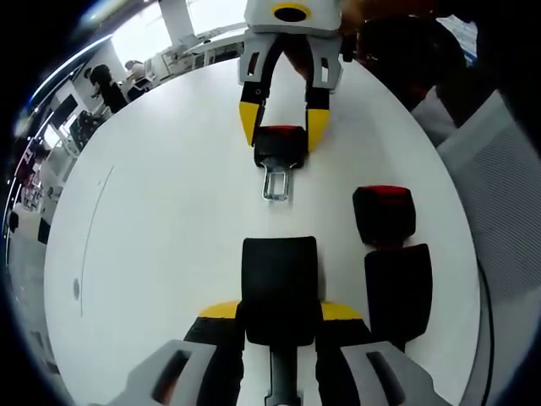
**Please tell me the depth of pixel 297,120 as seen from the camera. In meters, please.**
0.207 meters

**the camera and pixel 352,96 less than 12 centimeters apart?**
nope

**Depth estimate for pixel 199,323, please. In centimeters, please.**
7.2 centimeters

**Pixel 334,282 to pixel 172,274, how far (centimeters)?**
14.4 centimeters

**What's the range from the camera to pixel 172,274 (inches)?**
5.5 inches

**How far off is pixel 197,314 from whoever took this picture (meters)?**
0.125 meters

